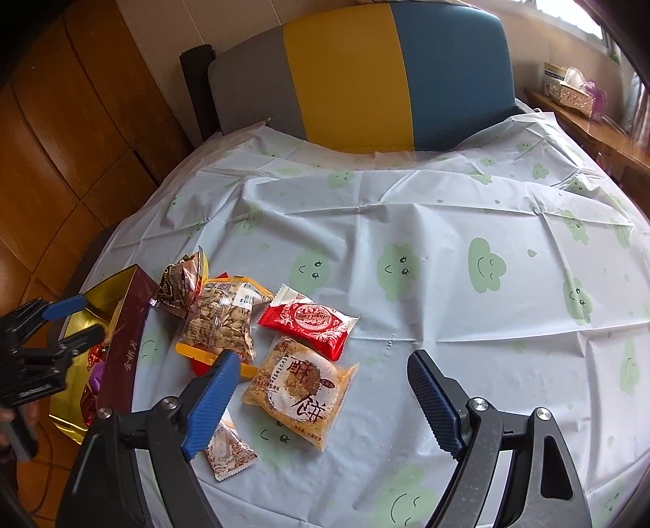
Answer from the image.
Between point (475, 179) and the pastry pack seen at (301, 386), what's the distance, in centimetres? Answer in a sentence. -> Measured in 3D, the distance from point (475, 179) to the pastry pack seen at (301, 386) is 34.7 centimetres.
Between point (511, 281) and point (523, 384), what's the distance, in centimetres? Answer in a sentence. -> Measured in 3D, the distance from point (511, 281) to point (523, 384) is 10.4 centimetres.
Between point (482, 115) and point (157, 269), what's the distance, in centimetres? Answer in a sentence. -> Measured in 3D, the distance from point (482, 115) to point (157, 269) is 95.3 centimetres.
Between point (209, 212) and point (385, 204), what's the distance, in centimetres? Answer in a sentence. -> Measured in 3D, the distance from point (209, 212) to point (385, 204) is 29.1 centimetres.
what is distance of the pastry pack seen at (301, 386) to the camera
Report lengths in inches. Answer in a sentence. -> From the viewpoint of this photo, the pastry pack seen at (301, 386) is 7.1 inches away.
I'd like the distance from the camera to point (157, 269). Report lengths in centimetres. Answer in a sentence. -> Point (157, 269) sits 35.5 centimetres from the camera.
